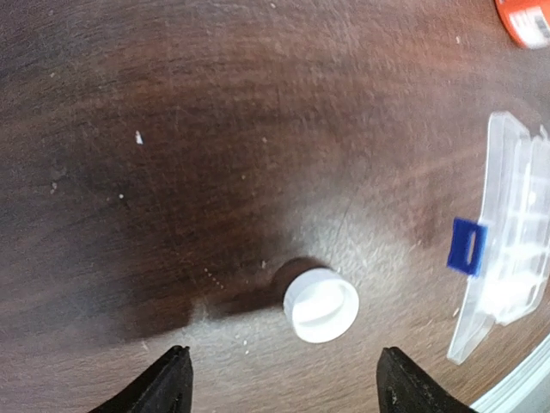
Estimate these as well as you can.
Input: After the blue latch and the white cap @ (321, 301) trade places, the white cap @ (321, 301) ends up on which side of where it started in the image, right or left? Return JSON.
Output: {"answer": "right"}
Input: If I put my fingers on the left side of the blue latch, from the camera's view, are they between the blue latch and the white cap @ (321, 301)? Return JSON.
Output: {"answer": "yes"}
